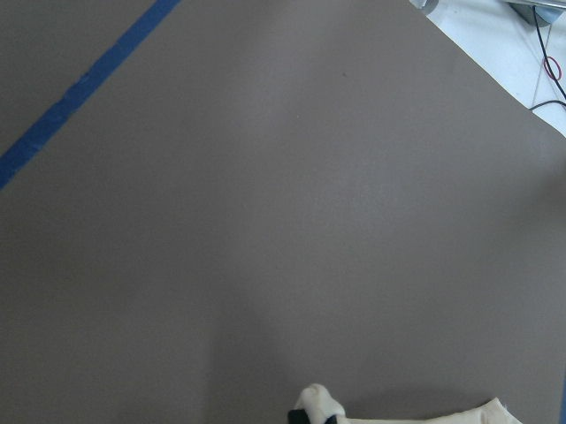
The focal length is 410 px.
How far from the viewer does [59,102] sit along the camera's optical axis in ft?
0.70

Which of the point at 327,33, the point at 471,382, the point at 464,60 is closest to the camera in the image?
the point at 471,382

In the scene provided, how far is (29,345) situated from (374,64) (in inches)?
11.32

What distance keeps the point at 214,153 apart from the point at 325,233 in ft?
0.28

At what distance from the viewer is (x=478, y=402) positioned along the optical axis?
0.913ft

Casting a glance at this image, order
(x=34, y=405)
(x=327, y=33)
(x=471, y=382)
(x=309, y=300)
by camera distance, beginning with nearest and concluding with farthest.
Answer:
1. (x=34, y=405)
2. (x=309, y=300)
3. (x=471, y=382)
4. (x=327, y=33)

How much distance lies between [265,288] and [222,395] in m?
0.06

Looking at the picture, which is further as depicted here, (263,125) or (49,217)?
(263,125)

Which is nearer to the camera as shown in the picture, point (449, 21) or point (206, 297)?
point (206, 297)

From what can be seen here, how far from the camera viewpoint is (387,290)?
271 mm

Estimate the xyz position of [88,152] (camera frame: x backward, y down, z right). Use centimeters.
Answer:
(-21.2, -3.2, -10.0)

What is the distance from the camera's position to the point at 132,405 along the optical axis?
0.19 m

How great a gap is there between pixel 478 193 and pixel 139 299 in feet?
0.89

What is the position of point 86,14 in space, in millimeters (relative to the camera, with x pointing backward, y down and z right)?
(-230, -112, -111)

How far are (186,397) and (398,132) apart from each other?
23.1 centimetres

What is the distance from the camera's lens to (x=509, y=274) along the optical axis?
0.33 meters

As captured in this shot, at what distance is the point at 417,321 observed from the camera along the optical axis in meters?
0.27

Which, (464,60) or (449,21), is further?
(449,21)

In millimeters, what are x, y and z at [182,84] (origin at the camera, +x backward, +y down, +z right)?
(-245, -77, -60)

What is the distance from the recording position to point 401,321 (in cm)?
26.9

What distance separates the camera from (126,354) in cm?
19.6

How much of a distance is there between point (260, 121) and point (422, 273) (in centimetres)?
15.2

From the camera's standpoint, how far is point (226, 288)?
0.23m
